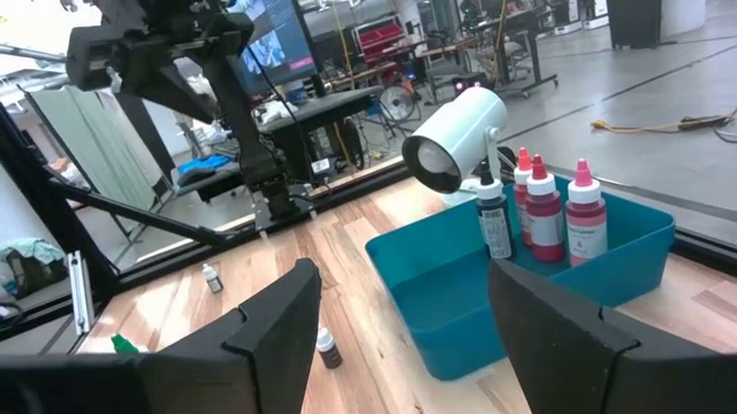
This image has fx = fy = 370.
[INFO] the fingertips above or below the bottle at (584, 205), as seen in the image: Below.
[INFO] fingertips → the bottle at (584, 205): 31 cm.
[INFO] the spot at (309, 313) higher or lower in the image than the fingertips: Lower.
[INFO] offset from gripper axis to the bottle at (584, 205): 19 cm right, 6 cm down.
